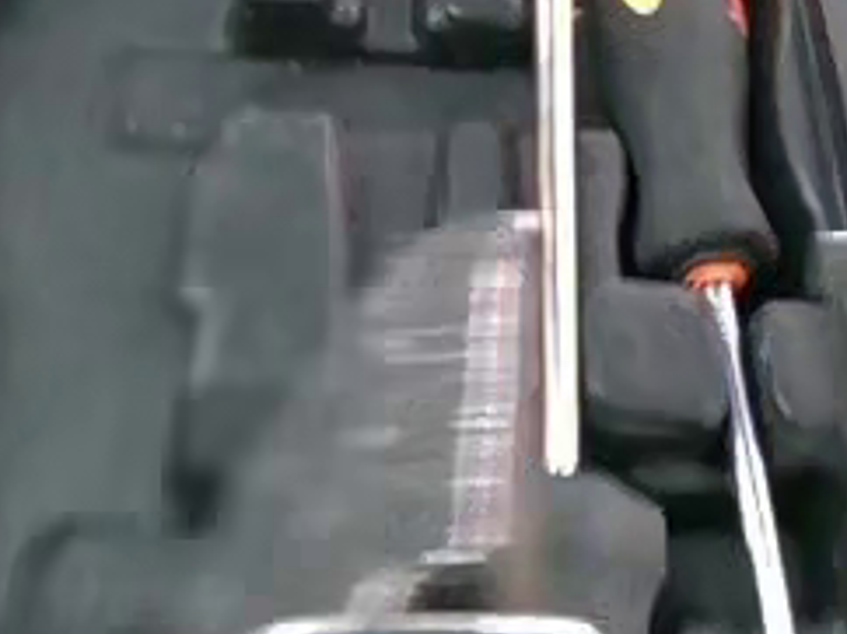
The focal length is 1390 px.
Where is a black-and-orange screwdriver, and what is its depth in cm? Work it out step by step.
Position in the image: (666, 19)
Endpoints: (638, 267), (776, 244)
Span in pixels = √((776 − 638)² + (267 − 244)²) = 140 px
True span ≈ 1.9 cm
Distance from the camera = focal length × true span / span in pixels = 1390 × 1.9 / 140 = 18.9 cm
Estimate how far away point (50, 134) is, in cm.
19.7
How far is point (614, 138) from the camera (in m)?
0.20
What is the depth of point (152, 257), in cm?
18.9
